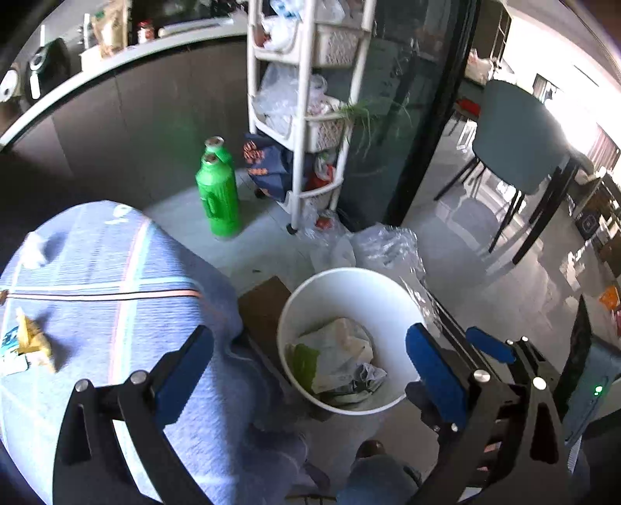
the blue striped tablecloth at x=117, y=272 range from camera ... 19 cm
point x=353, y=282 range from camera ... 35 cm
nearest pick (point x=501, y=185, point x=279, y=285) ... Point x=279, y=285
